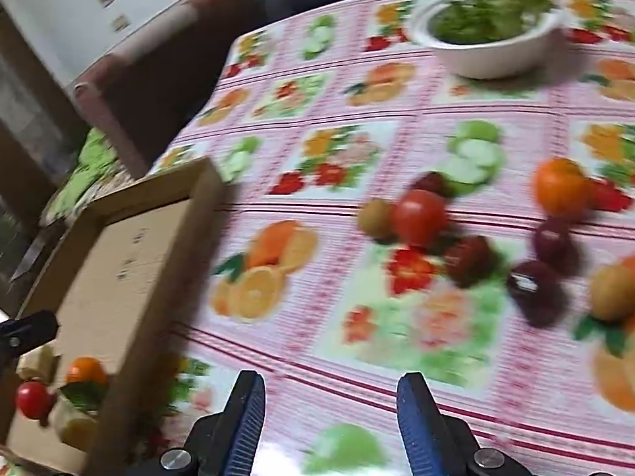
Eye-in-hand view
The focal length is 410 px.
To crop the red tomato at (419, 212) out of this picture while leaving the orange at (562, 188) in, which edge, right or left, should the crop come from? left
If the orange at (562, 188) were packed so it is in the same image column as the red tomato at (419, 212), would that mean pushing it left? yes
